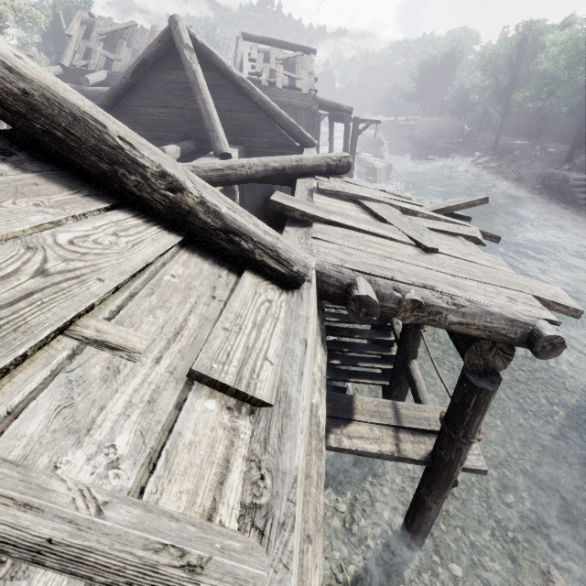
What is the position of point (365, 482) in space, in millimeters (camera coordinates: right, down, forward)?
(1594, 4142, 6418)

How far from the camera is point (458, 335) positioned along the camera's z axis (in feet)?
11.4

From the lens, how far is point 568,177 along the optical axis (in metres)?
22.1

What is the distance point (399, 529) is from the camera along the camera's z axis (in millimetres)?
5770

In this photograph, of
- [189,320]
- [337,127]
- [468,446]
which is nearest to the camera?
[189,320]

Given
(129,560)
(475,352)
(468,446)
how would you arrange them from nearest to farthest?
(129,560) → (475,352) → (468,446)

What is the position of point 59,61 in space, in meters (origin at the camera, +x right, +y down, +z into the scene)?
(-12.54, -12.40, 15.71)

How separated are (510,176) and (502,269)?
32047mm

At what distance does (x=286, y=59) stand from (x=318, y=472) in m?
23.2

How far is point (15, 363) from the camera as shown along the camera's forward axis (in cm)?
93

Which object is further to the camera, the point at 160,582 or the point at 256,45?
the point at 256,45

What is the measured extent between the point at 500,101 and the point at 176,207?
4291 cm

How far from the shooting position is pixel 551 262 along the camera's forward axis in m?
15.6

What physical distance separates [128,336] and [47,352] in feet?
0.91

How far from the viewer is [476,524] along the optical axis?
5961 millimetres

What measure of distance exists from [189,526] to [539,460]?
31.0 feet

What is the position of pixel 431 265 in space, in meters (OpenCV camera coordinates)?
(1.57, -0.31, 3.32)

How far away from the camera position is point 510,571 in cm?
539

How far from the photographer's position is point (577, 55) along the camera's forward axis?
2544cm

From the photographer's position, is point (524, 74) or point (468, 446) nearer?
point (468, 446)

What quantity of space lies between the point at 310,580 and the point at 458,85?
57.0 metres

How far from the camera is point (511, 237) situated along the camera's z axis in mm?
18344

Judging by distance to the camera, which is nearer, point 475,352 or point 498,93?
point 475,352
